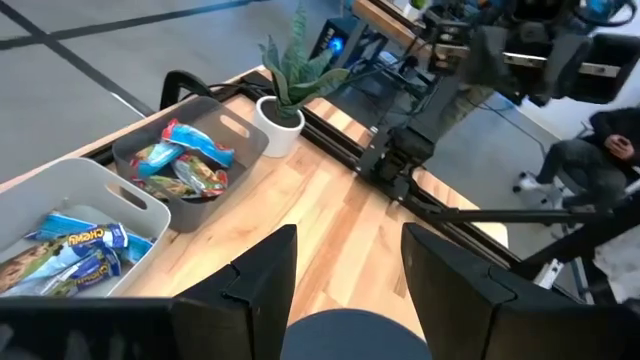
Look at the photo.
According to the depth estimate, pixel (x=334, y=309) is 47.2 cm from the camera.
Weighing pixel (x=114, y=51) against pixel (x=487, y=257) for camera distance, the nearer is pixel (x=487, y=257).
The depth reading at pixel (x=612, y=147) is 250.8 cm.
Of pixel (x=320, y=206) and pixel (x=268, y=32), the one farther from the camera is pixel (x=268, y=32).
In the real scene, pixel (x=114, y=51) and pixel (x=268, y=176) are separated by 189.3 cm, point to point.
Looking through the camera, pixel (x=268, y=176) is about 59.1 cm away.
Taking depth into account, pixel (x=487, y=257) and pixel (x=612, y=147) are 267.6 cm apart.
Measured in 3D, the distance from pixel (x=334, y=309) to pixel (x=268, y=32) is 298.3 cm.
